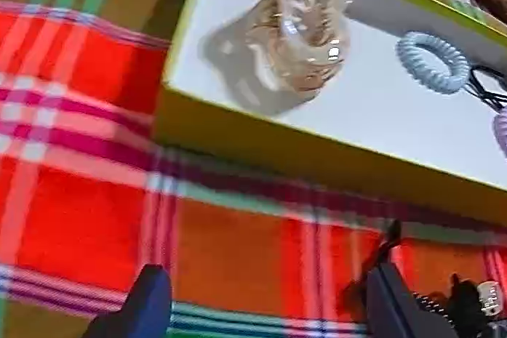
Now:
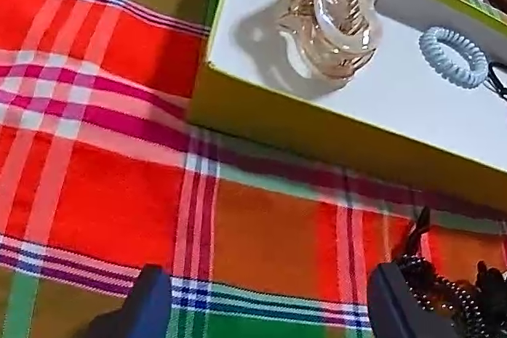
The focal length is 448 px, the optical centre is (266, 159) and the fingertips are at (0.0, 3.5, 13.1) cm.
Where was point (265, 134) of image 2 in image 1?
[230, 151]
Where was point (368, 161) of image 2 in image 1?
[336, 174]
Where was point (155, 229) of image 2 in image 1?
[120, 249]
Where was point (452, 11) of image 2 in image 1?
[432, 15]
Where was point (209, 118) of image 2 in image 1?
[174, 137]
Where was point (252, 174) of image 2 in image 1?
[217, 191]
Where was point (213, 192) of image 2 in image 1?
[176, 212]
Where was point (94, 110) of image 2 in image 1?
[59, 132]
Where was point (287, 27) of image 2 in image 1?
[256, 40]
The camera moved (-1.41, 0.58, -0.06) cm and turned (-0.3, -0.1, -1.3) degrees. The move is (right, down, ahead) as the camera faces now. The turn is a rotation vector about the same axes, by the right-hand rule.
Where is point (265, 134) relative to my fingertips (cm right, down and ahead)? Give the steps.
Match in image 1: (230, 151)
Lens distortion: small
Without the rotation = (230, 151) rotated by (0.3, 0.1, 1.3) degrees = (231, 148)
Shift in x = 231 - 265 = -34 px
Pixels from centre = 231 - 266 = -35 px
Depth = (focal length × move right - pixels from centre × move ahead) / shift = (448 × (-1.41) - (-35) × (-0.06)) / (-34) = (-631.68 - 2.1) / (-34) = -633.78 / (-34) = 18.6 cm
Right of the camera = (x - centre x) × depth / focal length = (265 - 266) × 18.6 / 448 = 0.0 cm
Down from the camera = (y - centre y) × depth / focal length = (134 - 159) × 18.6 / 448 = -1.0 cm
Offset = (right, down, depth) - fingertips = (0.0, -1.0, 18.6) - (0.0, 3.5, 13.1) = (0.0, -4.5, 5.5) cm
Would closing now pinch that exact spot? no
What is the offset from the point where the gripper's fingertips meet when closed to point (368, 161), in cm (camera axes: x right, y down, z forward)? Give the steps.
Match in image 1: (336, 174)
Lens distortion: small
Without the rotation = (336, 174) rotated by (0.3, 0.1, 1.3) degrees = (336, 173)
Shift in x = 336 - 368 = -32 px
Pixels from centre = 336 - 266 = 70 px
Depth = (focal length × move right - pixels from centre × move ahead) / shift = (448 × (-1.41) - 70 × (-0.06)) / (-32) = (-631.68 - (-4.2)) / (-32) = -627.48 / (-32) = 19.6 cm
Right of the camera = (x - centre x) × depth / focal length = (368 - 266) × 19.6 / 448 = 4.5 cm
Down from the camera = (y - centre y) × depth / focal length = (161 - 159) × 19.6 / 448 = 0.1 cm
Offset = (right, down, depth) - fingertips = (4.5, 0.1, 19.6) - (0.0, 3.5, 13.1) = (4.5, -3.4, 6.5) cm
Would closing now pinch that exact spot? no
